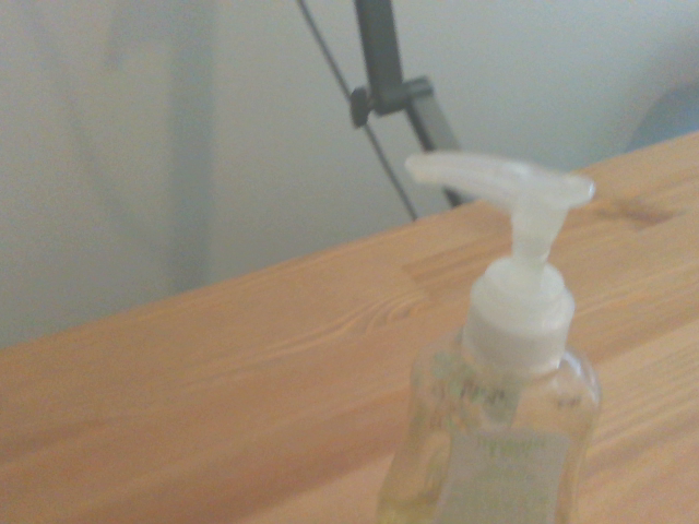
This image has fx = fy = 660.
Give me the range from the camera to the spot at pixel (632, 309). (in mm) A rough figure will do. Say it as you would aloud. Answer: three hundred sixty-nine millimetres
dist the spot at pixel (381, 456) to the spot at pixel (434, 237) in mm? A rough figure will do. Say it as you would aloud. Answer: one hundred seventy-three millimetres
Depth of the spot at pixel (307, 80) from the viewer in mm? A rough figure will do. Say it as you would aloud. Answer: six hundred ninety-six millimetres
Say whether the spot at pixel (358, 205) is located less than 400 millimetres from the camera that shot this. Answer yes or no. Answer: no
